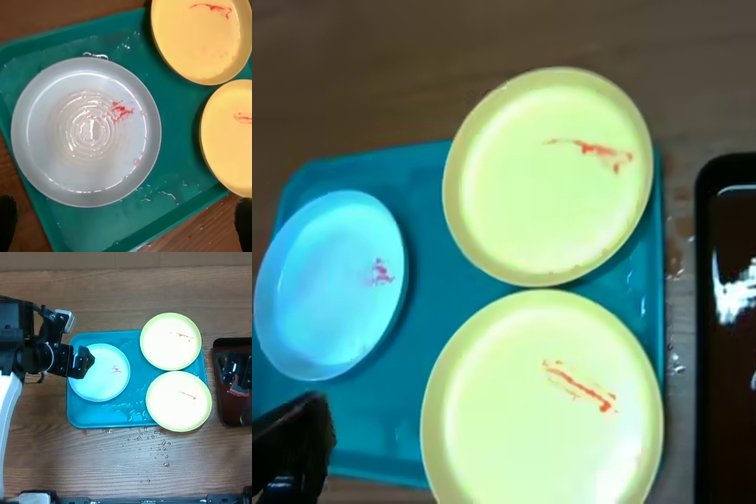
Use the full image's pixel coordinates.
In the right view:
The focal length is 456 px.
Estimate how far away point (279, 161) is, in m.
0.55
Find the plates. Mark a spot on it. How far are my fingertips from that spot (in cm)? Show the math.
Where the fingertips would meet: at (546, 416), depth: about 9.5 cm
Plates: at (541, 399), depth: about 34.3 cm
Forward = object depth - fingertip depth = 34.3 - 9.5 = 24.8 cm
Right of the fingertips: about -0.5 cm
Down from the fingertips: about 7.8 cm
Total distance = sqrt(forward^2 + right^2 + down^2) = sqrt(24.8^2 + (-0.5)^2 + 7.8^2) = 26.0 cm
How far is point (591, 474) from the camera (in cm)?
31.4
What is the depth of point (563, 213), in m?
0.38
